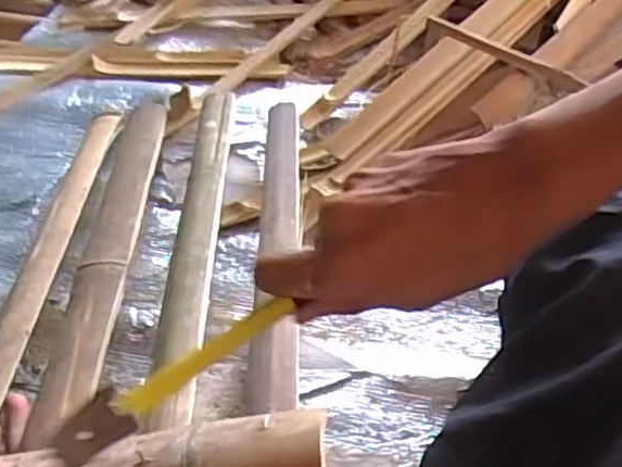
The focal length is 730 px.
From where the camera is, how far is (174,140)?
82.0 cm

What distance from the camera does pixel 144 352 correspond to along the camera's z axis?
0.635 meters

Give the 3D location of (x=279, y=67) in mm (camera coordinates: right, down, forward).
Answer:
(-40, -209, 930)

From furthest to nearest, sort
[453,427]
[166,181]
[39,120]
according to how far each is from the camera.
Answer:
[39,120] → [166,181] → [453,427]

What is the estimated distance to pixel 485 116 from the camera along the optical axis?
2.474 ft

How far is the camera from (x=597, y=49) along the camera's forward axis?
0.782 meters

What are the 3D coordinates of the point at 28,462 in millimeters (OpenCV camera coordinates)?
(-175, 142, 463)

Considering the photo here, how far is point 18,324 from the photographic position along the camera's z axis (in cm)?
58.5

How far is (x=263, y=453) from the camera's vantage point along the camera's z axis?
0.425 m

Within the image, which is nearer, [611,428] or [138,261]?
[611,428]

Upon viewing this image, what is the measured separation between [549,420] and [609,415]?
0.117ft

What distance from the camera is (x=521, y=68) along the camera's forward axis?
752 millimetres

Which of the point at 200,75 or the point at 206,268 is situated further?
the point at 200,75

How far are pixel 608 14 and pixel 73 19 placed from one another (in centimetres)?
69.5

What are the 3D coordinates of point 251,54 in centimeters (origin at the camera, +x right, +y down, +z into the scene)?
(-7.7, -23.1, 95.3)

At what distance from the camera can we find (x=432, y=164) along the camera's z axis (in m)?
0.361

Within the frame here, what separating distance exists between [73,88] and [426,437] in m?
0.598

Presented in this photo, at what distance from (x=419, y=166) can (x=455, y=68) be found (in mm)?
459

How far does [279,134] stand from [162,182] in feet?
0.443

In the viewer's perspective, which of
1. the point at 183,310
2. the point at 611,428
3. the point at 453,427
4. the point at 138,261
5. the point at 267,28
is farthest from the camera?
the point at 267,28

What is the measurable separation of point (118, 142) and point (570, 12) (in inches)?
20.29

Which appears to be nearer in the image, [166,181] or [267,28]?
[166,181]

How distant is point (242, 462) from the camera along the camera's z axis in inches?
16.70
